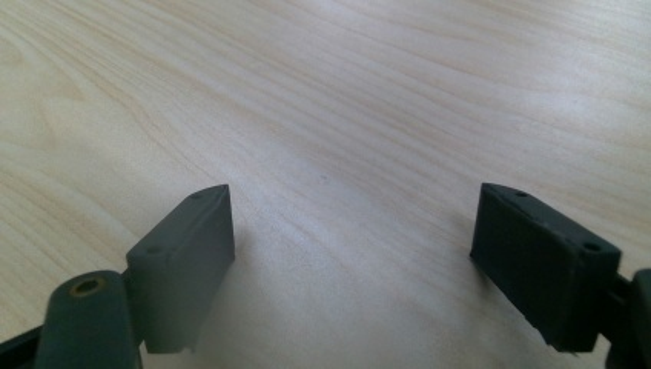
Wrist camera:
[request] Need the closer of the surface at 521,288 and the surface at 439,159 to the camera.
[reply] surface at 521,288
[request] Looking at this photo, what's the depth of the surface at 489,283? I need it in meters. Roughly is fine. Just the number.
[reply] 0.10
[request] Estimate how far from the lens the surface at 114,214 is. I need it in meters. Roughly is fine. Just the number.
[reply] 0.11
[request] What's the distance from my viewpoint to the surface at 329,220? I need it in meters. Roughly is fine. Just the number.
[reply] 0.11
